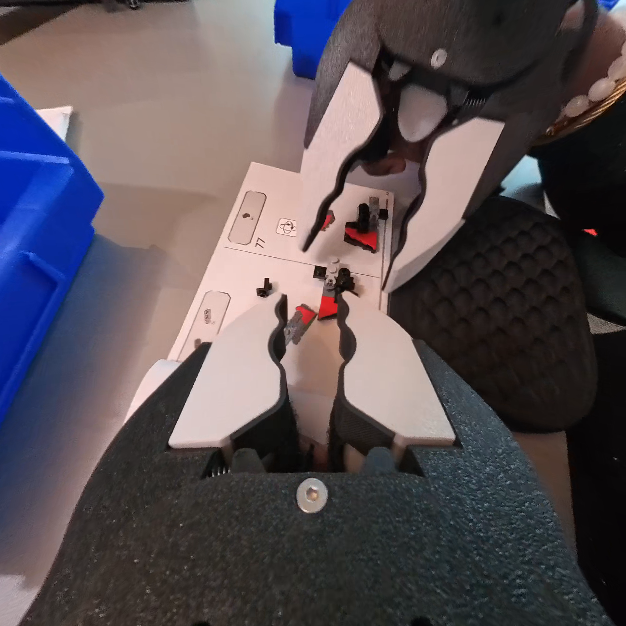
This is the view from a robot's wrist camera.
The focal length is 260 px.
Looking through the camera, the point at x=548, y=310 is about 6.7 inches away.
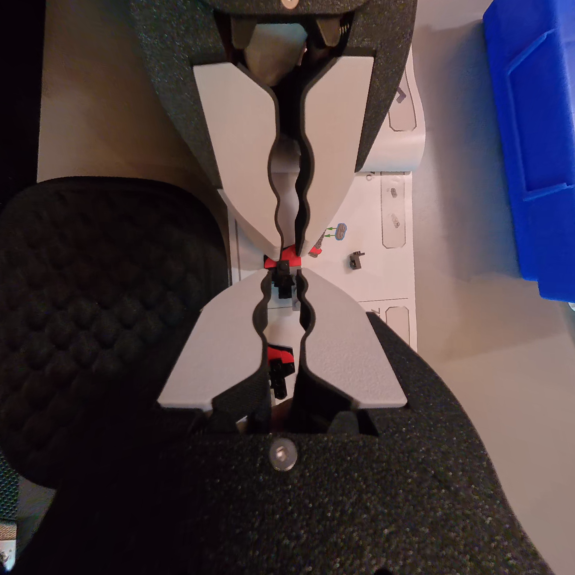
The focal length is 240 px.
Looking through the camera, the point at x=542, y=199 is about 5.5 inches away.
